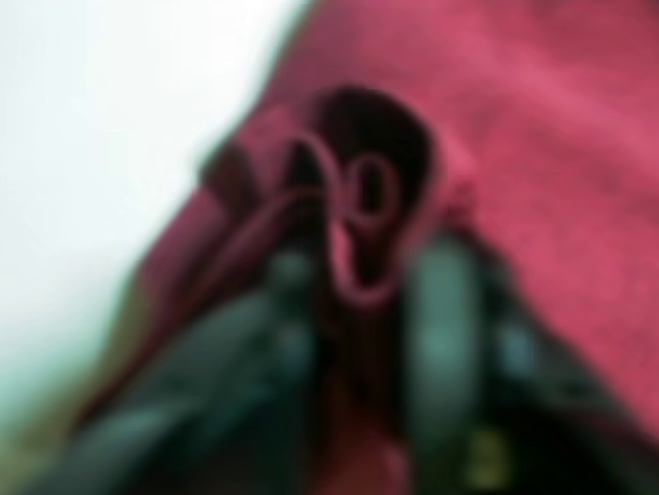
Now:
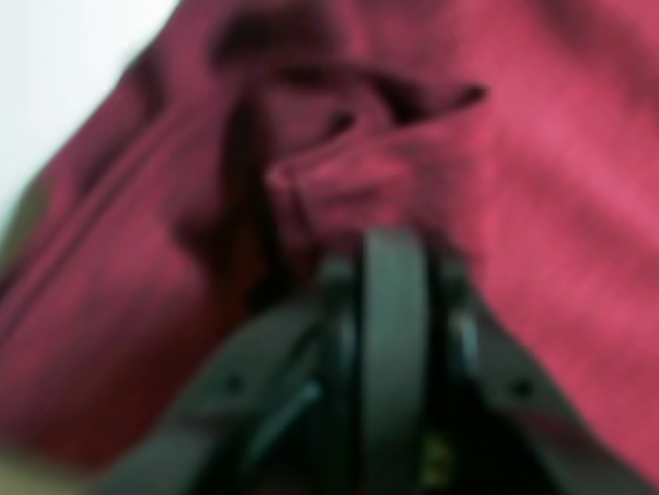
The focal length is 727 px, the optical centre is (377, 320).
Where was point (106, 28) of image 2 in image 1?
[180, 123]
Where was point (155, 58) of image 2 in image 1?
[233, 144]
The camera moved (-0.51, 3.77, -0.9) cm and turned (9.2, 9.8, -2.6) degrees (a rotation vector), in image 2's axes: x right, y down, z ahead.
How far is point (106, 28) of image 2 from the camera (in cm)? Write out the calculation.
Same point in image 1: (180, 123)
Lens distortion: small
Corrected for the turn = (180, 123) rotated by (-9.2, -9.8, 2.6) degrees = (54, 224)
Shift in y = 224 - 28 = 196 px
Pixels from centre = 224 - 320 = -96 px
Depth = (focal length * move down - pixels from centre * move ahead) / shift = (727 * 3.77 - (-96) * (-0.9)) / 196 = (2740.79 - 86.4) / 196 = 2654.39 / 196 = 13.5 cm
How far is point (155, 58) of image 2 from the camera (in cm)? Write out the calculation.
Same point in image 1: (233, 144)
Lens distortion: small
Corrected for the turn = (233, 144) rotated by (-9.2, -9.8, 2.6) degrees = (109, 249)
Shift in y = 249 - 58 = 191 px
Pixels from centre = 249 - 320 = -71 px
Depth = (focal length * move down - pixels from centre * move ahead) / shift = (727 * 3.77 - (-71) * (-0.9)) / 191 = (2740.79 - 63.9) / 191 = 2676.89 / 191 = 14.0 cm
